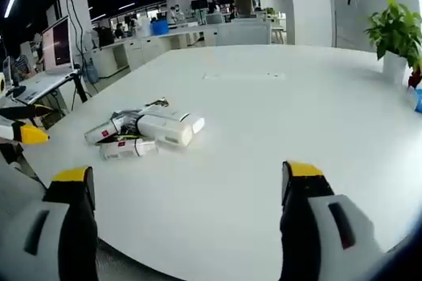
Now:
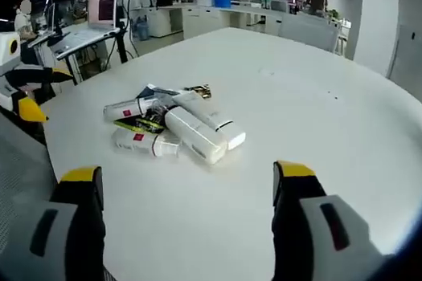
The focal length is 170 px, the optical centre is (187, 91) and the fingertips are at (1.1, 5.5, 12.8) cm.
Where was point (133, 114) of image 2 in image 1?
[111, 133]
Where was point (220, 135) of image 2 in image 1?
[184, 123]
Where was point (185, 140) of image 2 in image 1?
[158, 137]
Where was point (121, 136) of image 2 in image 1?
[107, 148]
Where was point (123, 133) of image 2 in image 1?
[108, 146]
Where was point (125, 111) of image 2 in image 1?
[103, 132]
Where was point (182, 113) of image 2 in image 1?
[149, 118]
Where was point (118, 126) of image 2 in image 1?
[101, 144]
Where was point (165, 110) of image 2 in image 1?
[136, 120]
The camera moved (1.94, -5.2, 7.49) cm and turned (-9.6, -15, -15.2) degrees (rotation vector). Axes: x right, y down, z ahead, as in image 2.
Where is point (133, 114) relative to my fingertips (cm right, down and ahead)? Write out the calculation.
Match in image 1: (111, 133)
Lens distortion: small
With the camera's turn undone = (111, 133) rotated by (9.6, 15, 15.2) degrees = (156, 88)
Parallax in y = 88 - 114 = -26 px
Pixels from centre = 88 - 91 = -3 px
Depth = (focal length * move down - pixels from centre * move ahead) / parallax = (170 * (-5.2) - (-3) * 7.49) / (-26) = (-884 - (-22.47)) / (-26) = -861.53 / (-26) = 33.1 cm
Right of the camera: about -11.0 cm
Down from the camera: about 4.6 cm
From the fingertips = (right, down, depth) - fingertips = (-11.0, 4.6, 33.1) - (1.1, 5.5, 12.8) = (-12.1, -0.9, 20.3) cm
Between the fingers? no
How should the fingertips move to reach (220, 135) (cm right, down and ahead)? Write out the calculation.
Match in image 1: (184, 123)
Lens distortion: small
With the camera's turn undone = (184, 123) rotated by (9.6, 15, 15.2) degrees = (224, 99)
Parallax in y = 99 - 135 = -36 px
Pixels from centre = 99 - 91 = 8 px
Depth = (focal length * move down - pixels from centre * move ahead) / parallax = (170 * (-5.2) - 8 * 7.49) / (-36) = (-884 - 59.92) / (-36) = -943.92 / (-36) = 26.2 cm
Right of the camera: about 5.3 cm
Down from the camera: about 7.0 cm
From the fingertips = (right, down, depth) - fingertips = (5.3, 7.0, 26.2) - (1.1, 5.5, 12.8) = (4.2, 1.5, 13.4) cm
Between the fingers? no
